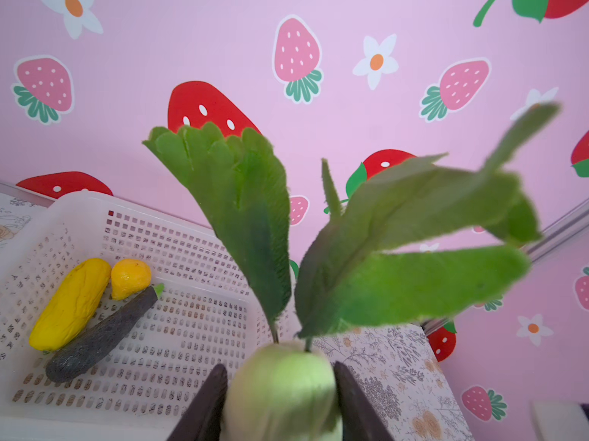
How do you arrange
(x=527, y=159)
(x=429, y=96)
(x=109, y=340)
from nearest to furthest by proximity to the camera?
(x=109, y=340) → (x=429, y=96) → (x=527, y=159)

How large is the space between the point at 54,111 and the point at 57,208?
16.3cm

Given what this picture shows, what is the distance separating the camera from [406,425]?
0.47m

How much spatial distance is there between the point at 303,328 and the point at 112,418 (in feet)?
1.11

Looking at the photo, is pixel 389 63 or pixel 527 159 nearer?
pixel 389 63

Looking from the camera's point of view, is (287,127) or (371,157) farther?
(371,157)

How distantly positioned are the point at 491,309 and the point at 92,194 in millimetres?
871

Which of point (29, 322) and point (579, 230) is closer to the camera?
point (29, 322)

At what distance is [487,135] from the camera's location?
458 mm

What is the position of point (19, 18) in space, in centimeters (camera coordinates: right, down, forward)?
(-33.8, -23.3, 30.6)

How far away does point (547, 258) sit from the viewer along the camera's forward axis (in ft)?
1.97

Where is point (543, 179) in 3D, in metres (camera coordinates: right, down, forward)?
(0.477, -0.072, 0.520)

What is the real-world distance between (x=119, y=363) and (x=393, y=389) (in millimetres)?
501

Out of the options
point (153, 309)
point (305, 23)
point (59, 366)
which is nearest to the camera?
point (59, 366)

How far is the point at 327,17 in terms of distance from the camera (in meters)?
0.34

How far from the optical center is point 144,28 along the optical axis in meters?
0.33

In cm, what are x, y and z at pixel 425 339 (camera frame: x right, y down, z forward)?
(35.1, 30.4, 69.3)

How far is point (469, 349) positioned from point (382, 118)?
1.990 feet

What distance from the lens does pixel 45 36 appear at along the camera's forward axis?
1.045 ft

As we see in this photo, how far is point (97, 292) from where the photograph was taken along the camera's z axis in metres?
0.32

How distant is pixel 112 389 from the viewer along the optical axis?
28.9 centimetres

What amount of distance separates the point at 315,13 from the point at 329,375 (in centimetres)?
39.3

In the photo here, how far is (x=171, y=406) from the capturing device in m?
0.31
